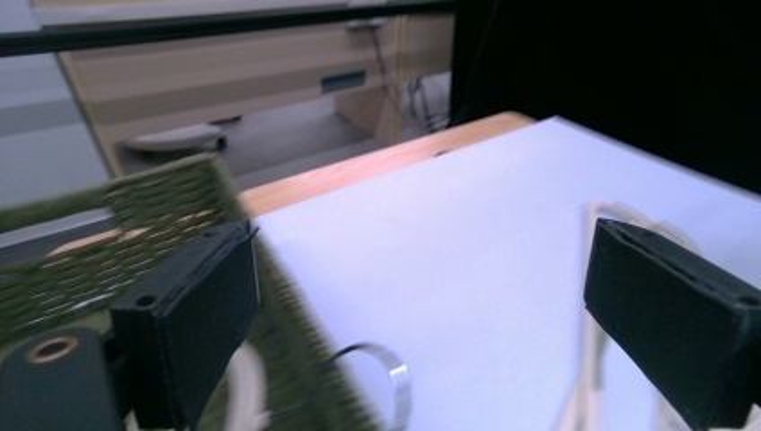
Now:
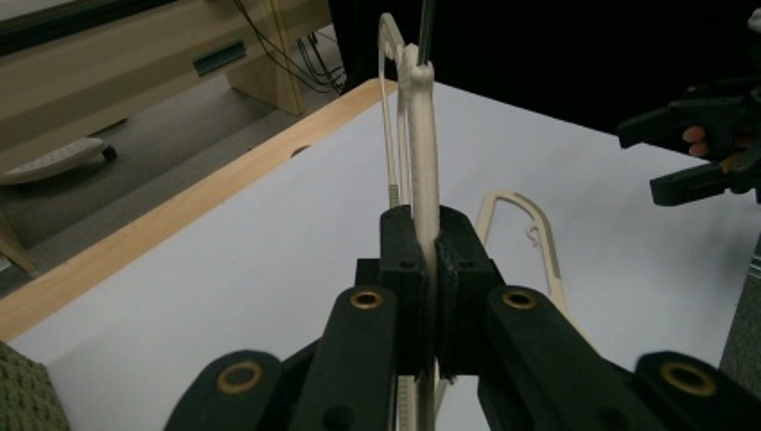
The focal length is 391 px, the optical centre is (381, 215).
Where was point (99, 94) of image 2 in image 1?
[241, 87]
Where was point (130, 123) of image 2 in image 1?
[242, 121]
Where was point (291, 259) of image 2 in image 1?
[447, 227]
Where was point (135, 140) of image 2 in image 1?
[243, 137]
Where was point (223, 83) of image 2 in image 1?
[329, 106]
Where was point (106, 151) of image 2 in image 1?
[220, 140]
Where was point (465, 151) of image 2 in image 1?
[605, 181]
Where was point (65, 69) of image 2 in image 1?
[224, 61]
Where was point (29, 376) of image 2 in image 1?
hidden
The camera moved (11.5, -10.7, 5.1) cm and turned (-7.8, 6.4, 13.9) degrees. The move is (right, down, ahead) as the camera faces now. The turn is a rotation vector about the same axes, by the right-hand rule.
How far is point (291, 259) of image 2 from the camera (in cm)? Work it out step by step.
Same point in image 1: (447, 227)
Lens distortion: small
Corrected for the turn = (447, 227) rotated by (7.8, -6.4, -13.9) degrees = (398, 163)
Parallax in x = 398 - 291 = 107 px
Pixels from centre = 398 - 381 = 17 px
Depth = (focal length * move right - pixels from centre * move ahead) / parallax = (391 * 11.5 - 17 * 5.1) / 107 = (4496.5 - 86.7) / 107 = 4409.8 / 107 = 41.2 cm
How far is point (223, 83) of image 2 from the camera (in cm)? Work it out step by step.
Same point in image 1: (329, 106)
Lens distortion: small
Corrected for the turn = (329, 106) rotated by (7.8, -6.4, -13.9) degrees = (247, 66)
Parallax in x = 247 - 223 = 24 px
Pixels from centre = 247 - 381 = -134 px
Depth = (focal length * move right - pixels from centre * move ahead) / parallax = (391 * 11.5 - (-134) * 5.1) / 24 = (4496.5 - (-683.4)) / 24 = 5179.9 / 24 = 215.8 cm
